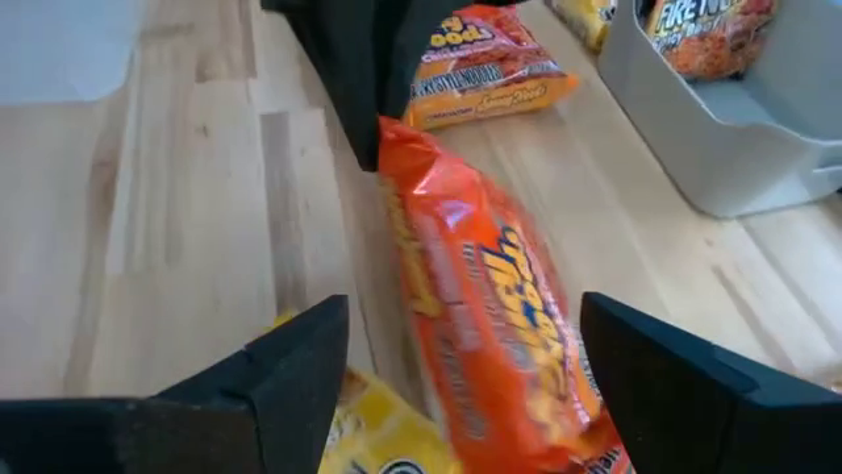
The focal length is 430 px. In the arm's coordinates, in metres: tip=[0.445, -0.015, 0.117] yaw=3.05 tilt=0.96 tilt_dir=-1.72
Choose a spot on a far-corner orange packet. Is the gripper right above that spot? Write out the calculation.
Far-corner orange packet: at (490, 74)
Where the gripper would land: (429, 415)
Gap right in the picture ≈ 0.038 m
Gap up in the picture ≈ 0.214 m
Picture right, in the arm's axes = (cos(yaw), sin(yaw)) = (cos(3.05), sin(3.05)) = (-0.996, 0.091)
Picture up, in the arm's axes = (-sin(yaw), cos(yaw)) = (-0.091, -0.996)
Move = gap right × picture right + gap up × picture up = 0.038 × (-0.996, 0.091) + 0.214 × (-0.091, -0.996) = (-0.057, -0.210) m
Target = tip + move = (0.445, -0.015) + (-0.057, -0.210) = (0.388, -0.225) m
Length of the move = √((-0.057)² + (-0.210)²) = 0.218 m
Lined up (within 0.02 m)? 0.218 ≥ 0.02, so no
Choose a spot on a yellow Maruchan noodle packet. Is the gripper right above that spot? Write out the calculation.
Yellow Maruchan noodle packet: at (384, 440)
Where the gripper would land: (429, 415)
Gap right in the picture ≈ -0.021 m
Gap up in the picture ≈ -0.016 m
Picture right, in the arm's axes = (cos(yaw), sin(yaw)) = (cos(3.05), sin(3.05)) = (-0.996, 0.091)
Picture up, in the arm's axes = (-sin(yaw), cos(yaw)) = (-0.091, -0.996)
Move = gap right × picture right + gap up × picture up = -0.021 × (-0.996, 0.091) + (-0.016) × (-0.091, -0.996) = (0.022, 0.014) m
Target = tip + move = (0.445, -0.015) + (0.022, 0.014) = (0.467, -0.001) m
Length of the move = √(0.022² + 0.014²) = 0.026 m
Lined up (within 0.02 m)? 0.026 ≥ 0.02, so no
